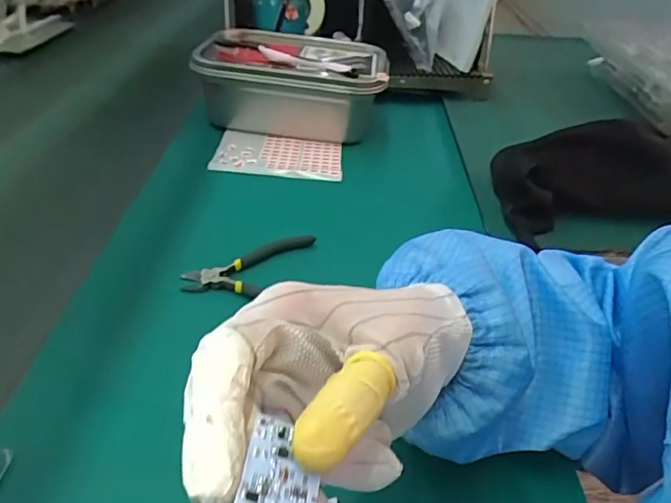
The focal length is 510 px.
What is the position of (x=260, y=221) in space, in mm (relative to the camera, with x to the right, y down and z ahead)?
(-87, -35, 602)

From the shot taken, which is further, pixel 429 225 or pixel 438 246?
pixel 429 225

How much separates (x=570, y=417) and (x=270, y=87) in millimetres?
478

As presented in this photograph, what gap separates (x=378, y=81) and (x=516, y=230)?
243 mm

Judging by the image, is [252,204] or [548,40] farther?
[548,40]

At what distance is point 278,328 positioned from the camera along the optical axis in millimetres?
185

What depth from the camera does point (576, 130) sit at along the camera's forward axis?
51.1cm

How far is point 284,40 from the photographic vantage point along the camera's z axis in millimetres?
703

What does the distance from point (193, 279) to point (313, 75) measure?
30.6 cm

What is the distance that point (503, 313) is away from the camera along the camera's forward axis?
0.251 meters

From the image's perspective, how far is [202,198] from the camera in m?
0.584

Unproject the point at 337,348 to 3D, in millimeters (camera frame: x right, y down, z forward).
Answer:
(1, 36, 193)

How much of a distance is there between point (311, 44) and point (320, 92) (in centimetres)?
13.8

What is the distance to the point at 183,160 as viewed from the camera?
57.4cm

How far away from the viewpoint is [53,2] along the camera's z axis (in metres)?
1.057

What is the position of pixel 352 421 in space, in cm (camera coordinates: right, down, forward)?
(0.5, 5.3, 16.0)

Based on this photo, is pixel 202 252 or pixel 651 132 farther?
pixel 202 252

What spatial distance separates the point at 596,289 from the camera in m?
0.356

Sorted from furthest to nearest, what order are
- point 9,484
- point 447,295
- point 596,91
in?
point 596,91, point 9,484, point 447,295

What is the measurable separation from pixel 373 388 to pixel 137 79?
0.719 meters

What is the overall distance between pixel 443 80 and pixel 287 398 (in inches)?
26.88

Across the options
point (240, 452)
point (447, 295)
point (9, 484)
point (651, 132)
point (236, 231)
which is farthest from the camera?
point (236, 231)

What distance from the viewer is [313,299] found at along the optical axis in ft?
0.653
